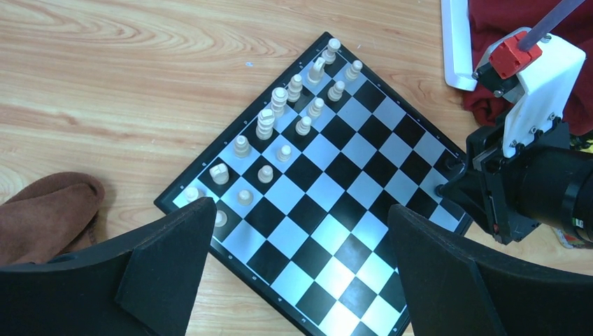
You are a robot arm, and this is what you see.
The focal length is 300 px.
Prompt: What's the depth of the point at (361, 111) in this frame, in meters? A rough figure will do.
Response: 0.36 meters

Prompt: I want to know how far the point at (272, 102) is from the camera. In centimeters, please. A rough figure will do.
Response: 31 centimeters

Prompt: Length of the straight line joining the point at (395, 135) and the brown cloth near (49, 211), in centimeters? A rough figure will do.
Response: 35 centimeters

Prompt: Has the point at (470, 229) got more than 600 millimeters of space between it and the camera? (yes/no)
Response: No

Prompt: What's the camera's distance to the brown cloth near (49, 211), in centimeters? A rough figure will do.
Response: 26 centimeters

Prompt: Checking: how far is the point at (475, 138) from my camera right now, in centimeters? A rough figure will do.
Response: 23 centimeters

